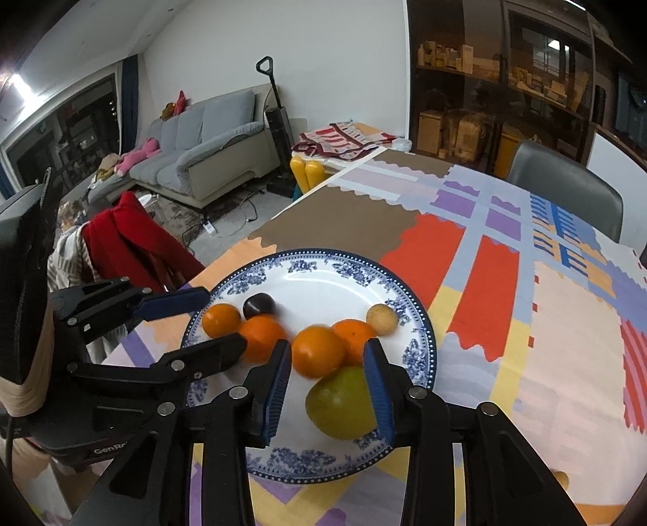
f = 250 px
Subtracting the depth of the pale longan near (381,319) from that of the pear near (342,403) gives -64 mm.
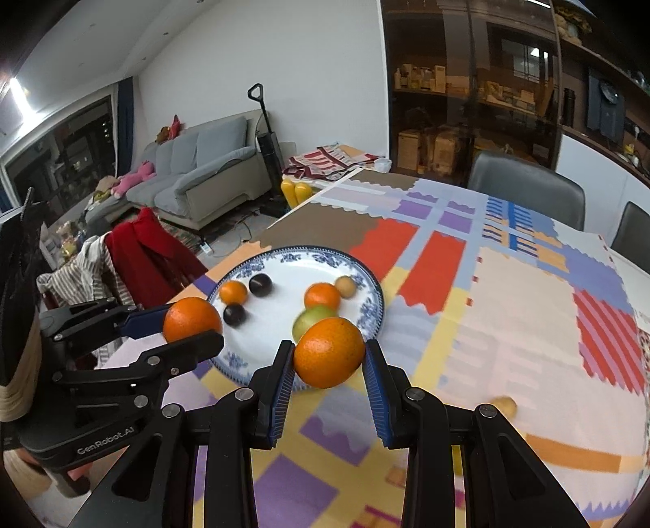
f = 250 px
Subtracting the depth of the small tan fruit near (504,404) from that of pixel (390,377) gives -73 mm.
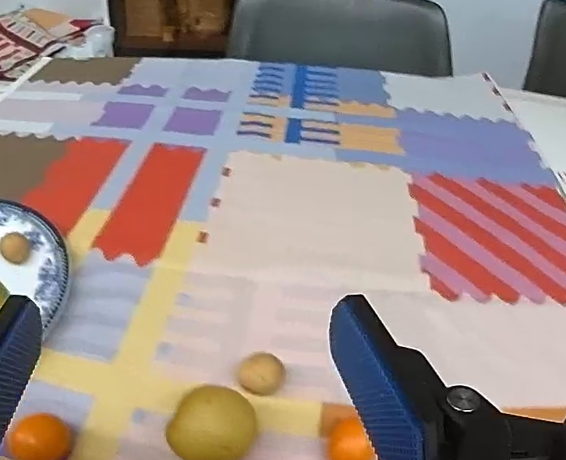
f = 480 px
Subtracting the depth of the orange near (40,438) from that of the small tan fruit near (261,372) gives 58 mm.
